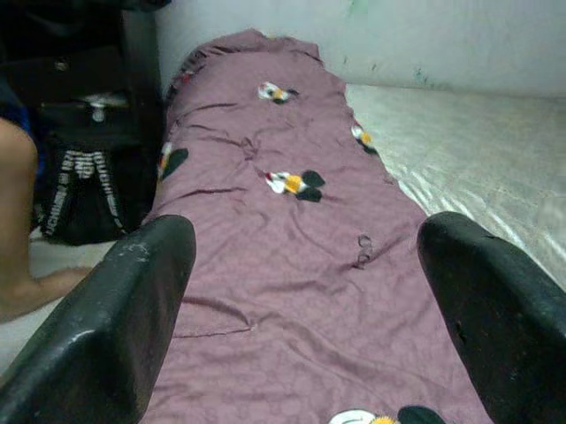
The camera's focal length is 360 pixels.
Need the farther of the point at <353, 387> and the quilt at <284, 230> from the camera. The quilt at <284, 230> is further.
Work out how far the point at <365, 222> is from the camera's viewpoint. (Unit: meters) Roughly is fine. Somewhere near 0.63 meters.
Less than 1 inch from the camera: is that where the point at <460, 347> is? nope
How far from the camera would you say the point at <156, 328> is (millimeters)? 76 millimeters or so.
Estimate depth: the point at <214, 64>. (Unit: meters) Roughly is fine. About 1.08 meters.
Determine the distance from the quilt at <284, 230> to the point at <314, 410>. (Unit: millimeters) Roughly 291 millimeters.
